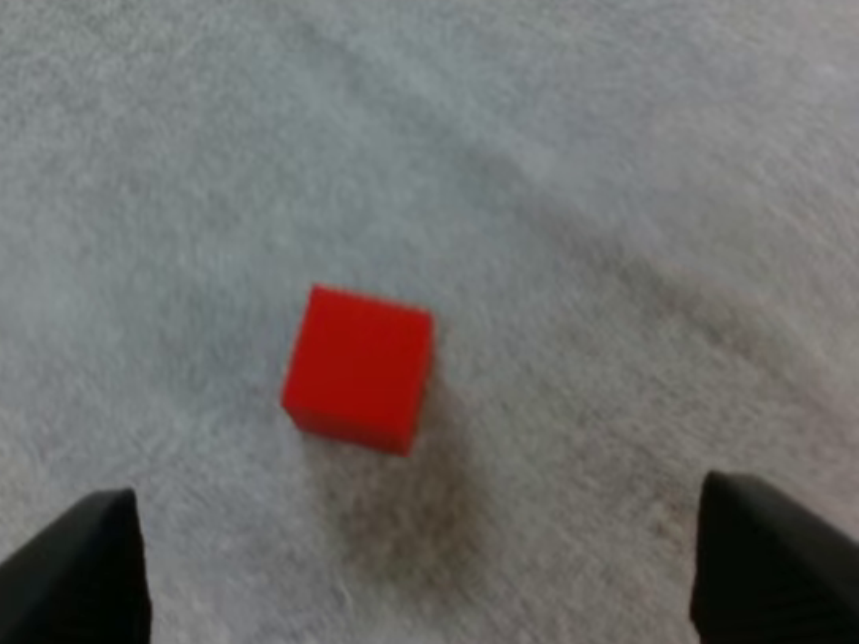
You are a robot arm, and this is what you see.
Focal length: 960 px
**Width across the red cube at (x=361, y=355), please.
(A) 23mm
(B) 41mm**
(B) 41mm

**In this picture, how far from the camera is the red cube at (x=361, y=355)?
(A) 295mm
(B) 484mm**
(A) 295mm

